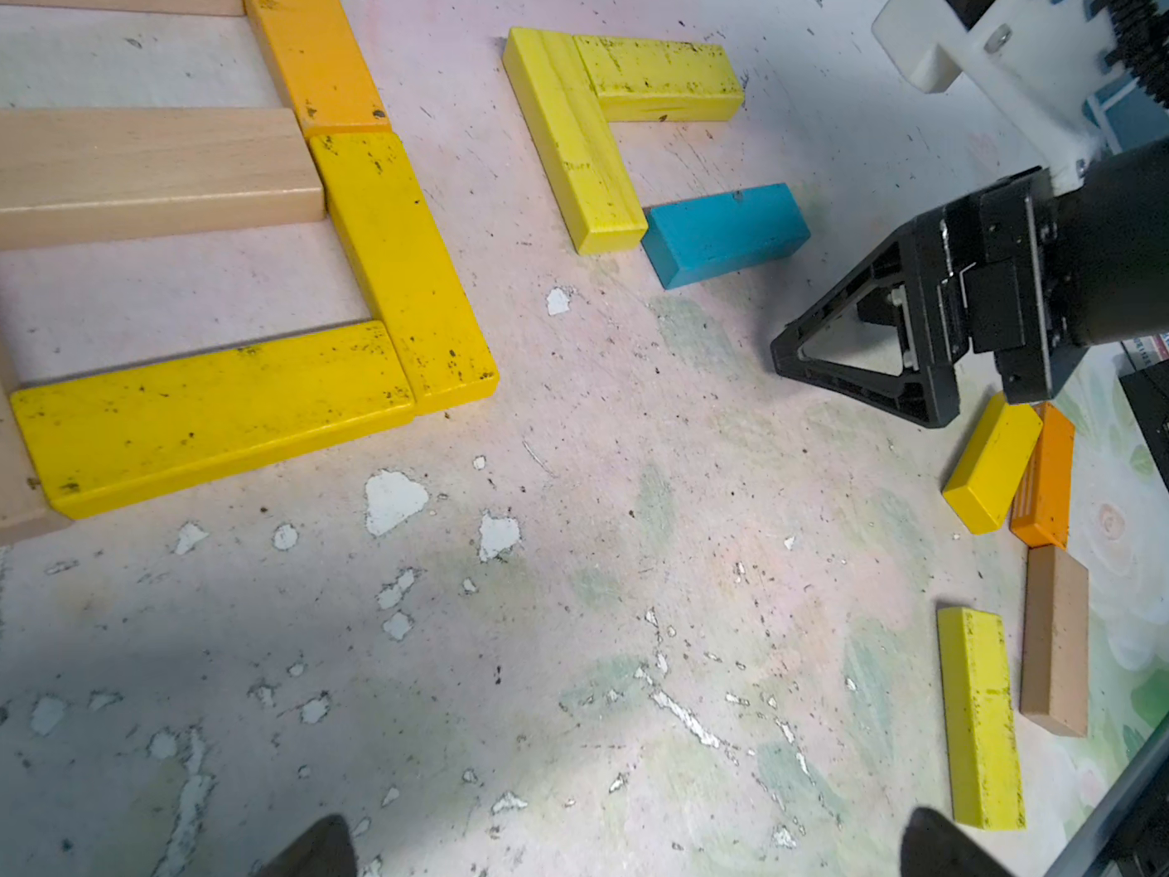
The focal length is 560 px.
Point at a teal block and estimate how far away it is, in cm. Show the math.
Pixel: (720, 234)
Opposite edges: (714, 196), (734, 270)
Size in the image = √((734 - 714)² + (270 - 196)²) = 77 px
Real size ≈ 3.3 cm
Depth = focal length × real size / size in the image = 560 × 3.3 / 77 = 24.0 cm
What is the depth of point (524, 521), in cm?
19.5
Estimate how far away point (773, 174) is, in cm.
29.7
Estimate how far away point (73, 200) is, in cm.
14.9
